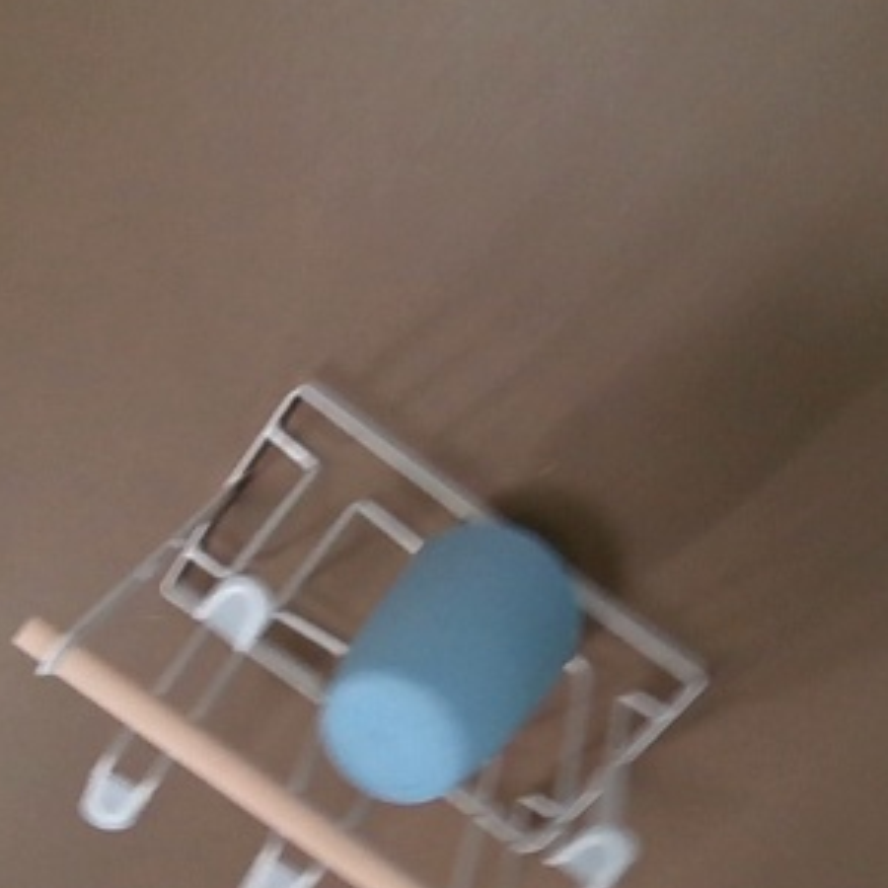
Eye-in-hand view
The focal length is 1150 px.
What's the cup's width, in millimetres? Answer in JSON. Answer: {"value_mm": 68}
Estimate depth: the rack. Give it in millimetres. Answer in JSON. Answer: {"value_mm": 519}
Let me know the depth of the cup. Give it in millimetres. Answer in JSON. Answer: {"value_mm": 381}
